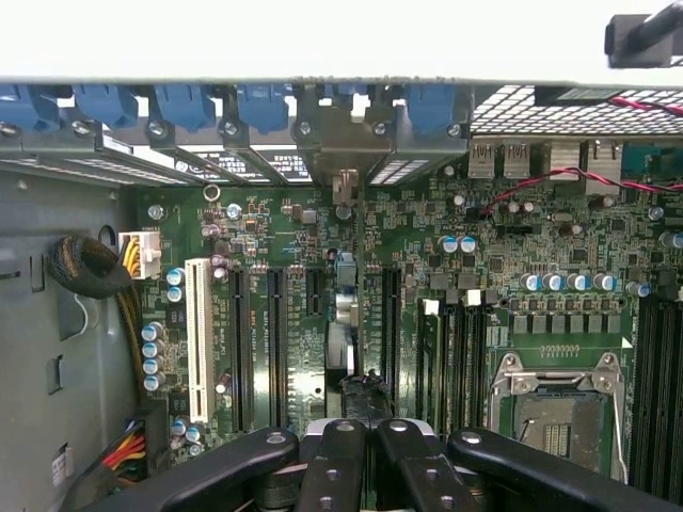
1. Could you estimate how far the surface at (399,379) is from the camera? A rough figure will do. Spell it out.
twenty-three centimetres
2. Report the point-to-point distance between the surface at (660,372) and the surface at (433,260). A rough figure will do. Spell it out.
fourteen centimetres
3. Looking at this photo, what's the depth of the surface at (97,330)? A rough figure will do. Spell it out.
twenty centimetres
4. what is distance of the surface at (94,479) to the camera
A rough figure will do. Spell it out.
eighteen centimetres
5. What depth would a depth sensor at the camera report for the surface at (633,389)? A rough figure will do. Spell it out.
twenty-four centimetres
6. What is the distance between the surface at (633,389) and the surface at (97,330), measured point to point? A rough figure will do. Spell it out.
twenty-nine centimetres
